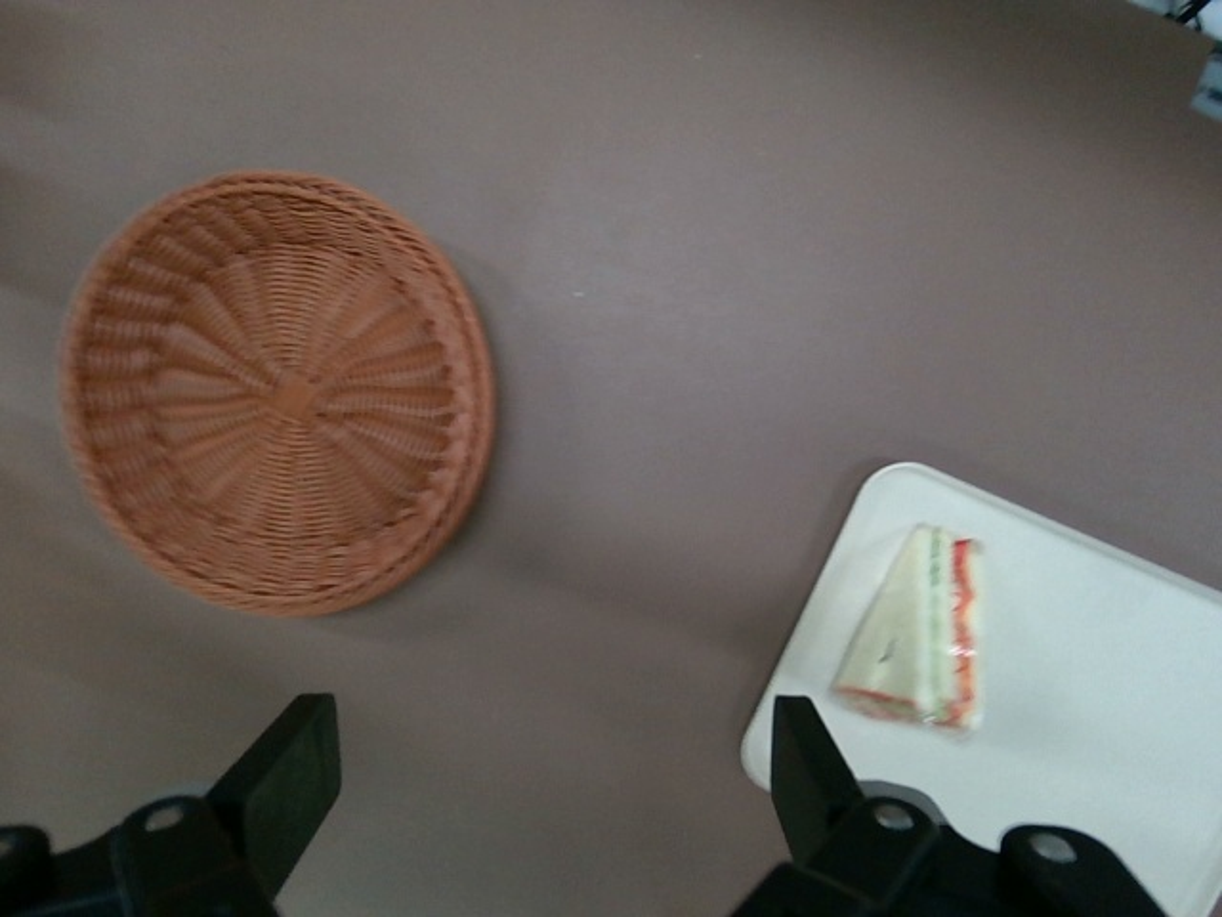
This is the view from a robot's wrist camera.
Input: If the camera pans steadily, which direction, left or right, makes the sandwich drop out of view soonest?
Output: Left
Input: If this photo were cut into a left photo and a right photo, which one, right or left, would the sandwich mostly fit into?
Output: Right
